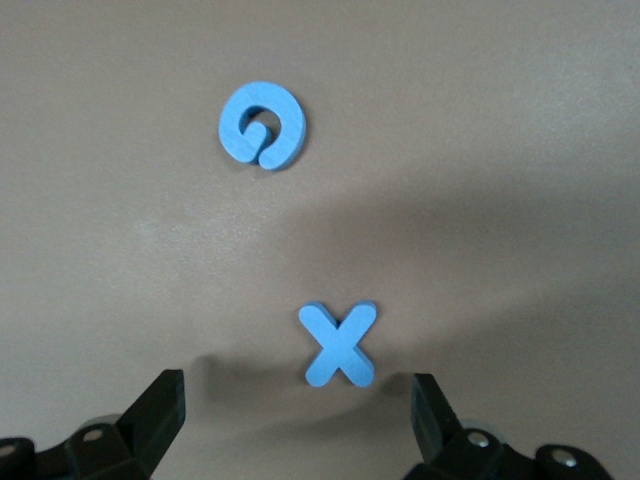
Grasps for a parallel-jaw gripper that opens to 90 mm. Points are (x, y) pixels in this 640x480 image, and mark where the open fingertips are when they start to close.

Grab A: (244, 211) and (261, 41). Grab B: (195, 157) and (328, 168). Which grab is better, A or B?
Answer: A

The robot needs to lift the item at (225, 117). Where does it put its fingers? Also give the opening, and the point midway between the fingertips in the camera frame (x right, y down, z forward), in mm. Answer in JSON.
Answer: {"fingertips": [[215, 177], [314, 78]], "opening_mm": 54, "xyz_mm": [-23, -44, 149]}

